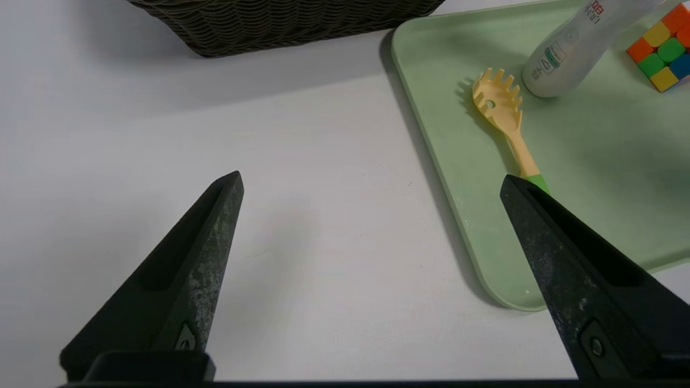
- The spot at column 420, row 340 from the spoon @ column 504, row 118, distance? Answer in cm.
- It comes to 19.2 cm.
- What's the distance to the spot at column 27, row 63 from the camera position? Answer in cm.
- That's 28.6 cm.
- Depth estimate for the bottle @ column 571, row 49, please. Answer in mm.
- 265 mm.
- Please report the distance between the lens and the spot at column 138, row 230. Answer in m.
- The camera is 0.246 m from the spot at column 138, row 230.
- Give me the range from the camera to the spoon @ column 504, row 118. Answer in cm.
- 29.3 cm.
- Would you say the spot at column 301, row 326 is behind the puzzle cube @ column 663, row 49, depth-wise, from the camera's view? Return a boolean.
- False
